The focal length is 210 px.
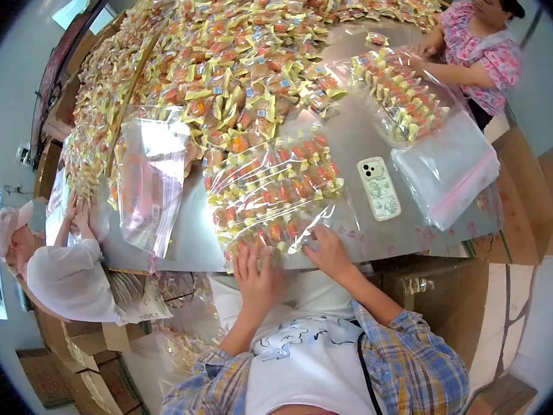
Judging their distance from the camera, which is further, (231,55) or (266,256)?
(231,55)

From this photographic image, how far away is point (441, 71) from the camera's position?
49.7 centimetres

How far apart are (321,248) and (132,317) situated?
3.011 feet

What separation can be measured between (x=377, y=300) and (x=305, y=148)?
391 mm

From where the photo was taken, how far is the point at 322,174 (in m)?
0.492

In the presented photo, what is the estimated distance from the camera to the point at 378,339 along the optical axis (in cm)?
24.5

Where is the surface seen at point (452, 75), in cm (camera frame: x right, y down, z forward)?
(67.5, -51.4, 48.5)

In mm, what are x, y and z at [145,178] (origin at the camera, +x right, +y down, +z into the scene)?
(-397, -87, 550)

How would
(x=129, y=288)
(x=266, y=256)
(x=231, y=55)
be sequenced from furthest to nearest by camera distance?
(x=129, y=288) > (x=231, y=55) > (x=266, y=256)

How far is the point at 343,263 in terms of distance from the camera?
1.457ft

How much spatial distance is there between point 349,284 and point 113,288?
2.802ft

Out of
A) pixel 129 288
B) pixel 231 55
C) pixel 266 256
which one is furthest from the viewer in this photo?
pixel 129 288

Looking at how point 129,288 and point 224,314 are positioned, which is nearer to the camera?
point 224,314

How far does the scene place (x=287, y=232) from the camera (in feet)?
1.595

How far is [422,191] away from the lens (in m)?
0.467

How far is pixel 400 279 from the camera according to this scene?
2.671 ft

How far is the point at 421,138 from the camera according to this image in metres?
0.497

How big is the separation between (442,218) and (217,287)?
0.686m

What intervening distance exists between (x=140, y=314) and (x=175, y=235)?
553 mm

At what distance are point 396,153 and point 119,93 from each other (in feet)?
3.413

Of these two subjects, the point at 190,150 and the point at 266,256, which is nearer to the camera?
the point at 266,256

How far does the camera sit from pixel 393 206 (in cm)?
49.5

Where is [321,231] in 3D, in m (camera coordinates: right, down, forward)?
(0.095, 0.052, 0.448)
